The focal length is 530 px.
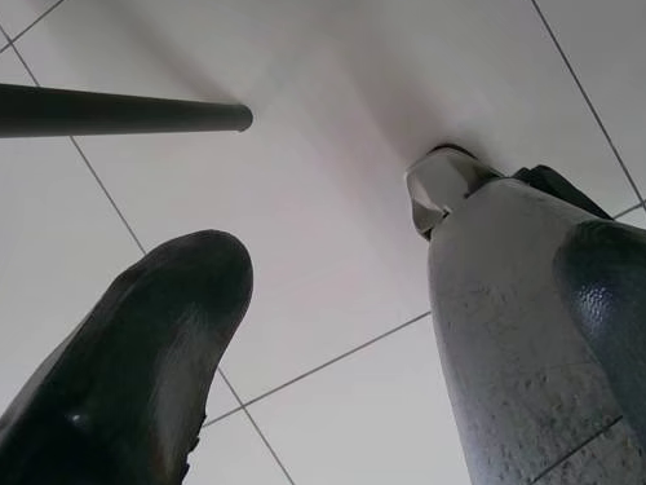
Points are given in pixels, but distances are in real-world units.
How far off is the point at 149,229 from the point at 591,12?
567 mm

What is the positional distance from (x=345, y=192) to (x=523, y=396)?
0.518 m

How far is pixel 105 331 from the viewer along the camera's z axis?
2.68 inches

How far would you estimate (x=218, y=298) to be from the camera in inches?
3.39

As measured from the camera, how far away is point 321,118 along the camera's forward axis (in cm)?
59.8

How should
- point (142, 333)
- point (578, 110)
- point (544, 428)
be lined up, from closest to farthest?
point (142, 333), point (544, 428), point (578, 110)

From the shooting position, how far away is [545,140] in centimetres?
56.6

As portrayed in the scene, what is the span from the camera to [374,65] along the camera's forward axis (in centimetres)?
57.3

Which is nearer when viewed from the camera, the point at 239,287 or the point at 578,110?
the point at 239,287

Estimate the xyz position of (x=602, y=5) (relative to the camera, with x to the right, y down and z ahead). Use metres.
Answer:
(0.294, -0.248, 0.520)

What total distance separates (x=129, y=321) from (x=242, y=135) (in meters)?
0.573

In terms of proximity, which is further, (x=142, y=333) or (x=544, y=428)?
(x=544, y=428)

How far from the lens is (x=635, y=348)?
0.074m

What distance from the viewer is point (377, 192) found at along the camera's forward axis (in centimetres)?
61.6

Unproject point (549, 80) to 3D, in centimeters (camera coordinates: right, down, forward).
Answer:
(24.8, -17.6, 55.0)

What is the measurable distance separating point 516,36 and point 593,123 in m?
0.128

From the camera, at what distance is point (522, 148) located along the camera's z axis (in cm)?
57.3

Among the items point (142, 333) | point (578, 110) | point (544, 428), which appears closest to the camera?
point (142, 333)

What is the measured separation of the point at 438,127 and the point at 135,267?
0.543 metres

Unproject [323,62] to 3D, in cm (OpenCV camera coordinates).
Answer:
(0.1, -20.1, 58.3)

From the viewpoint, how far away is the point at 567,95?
551 millimetres

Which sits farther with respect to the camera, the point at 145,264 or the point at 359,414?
the point at 359,414

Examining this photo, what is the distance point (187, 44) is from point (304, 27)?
13.7cm
